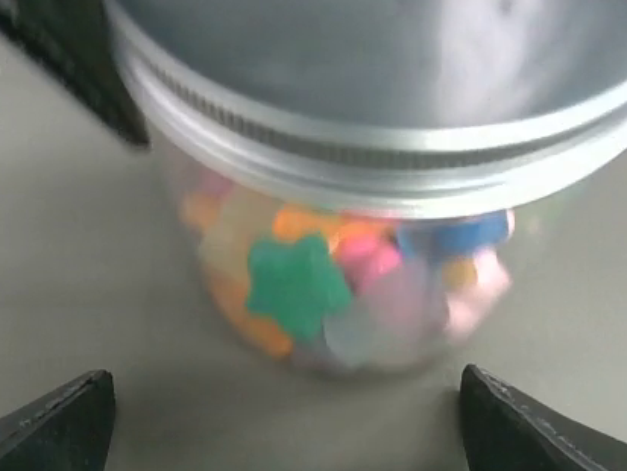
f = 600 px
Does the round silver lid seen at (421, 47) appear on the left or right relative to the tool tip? Hmm, right.
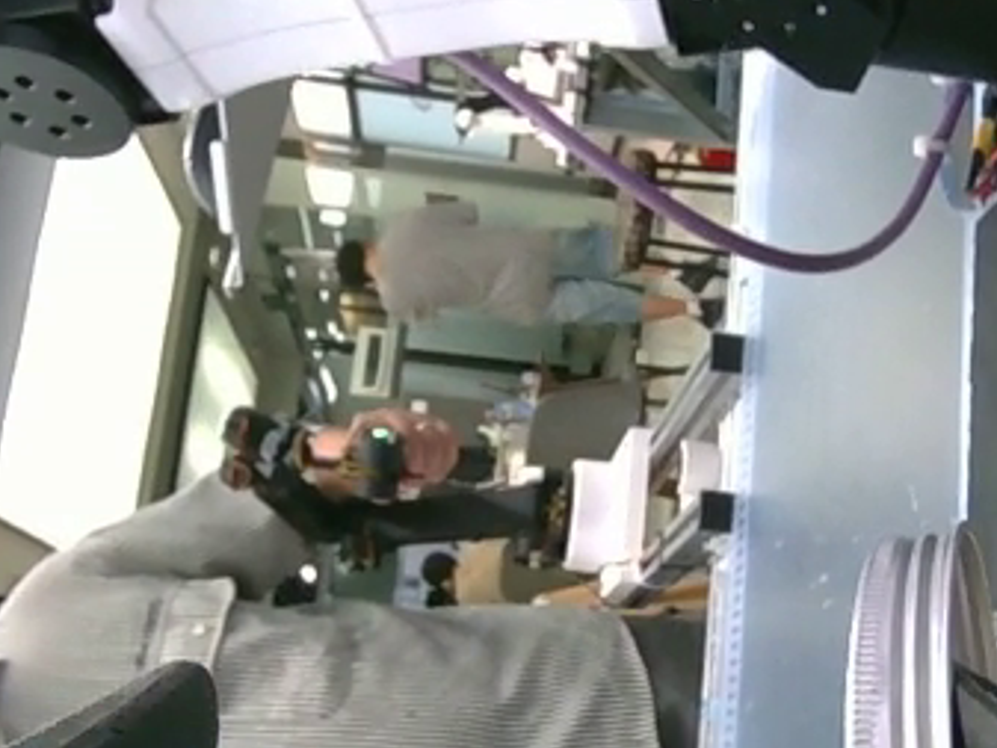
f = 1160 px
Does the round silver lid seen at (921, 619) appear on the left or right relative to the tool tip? Hmm, right.
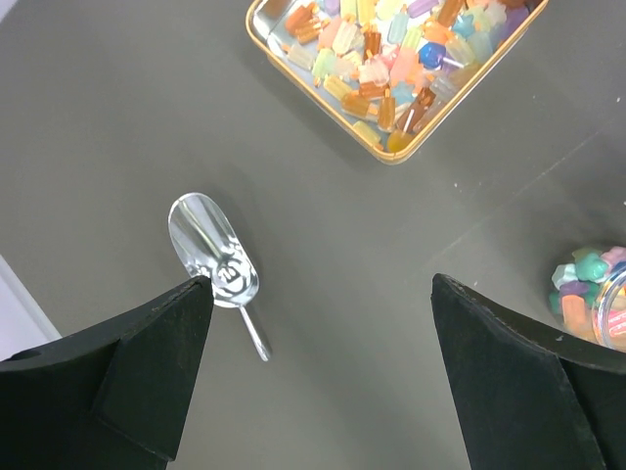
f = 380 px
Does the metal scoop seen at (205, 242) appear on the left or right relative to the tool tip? Hmm, left.
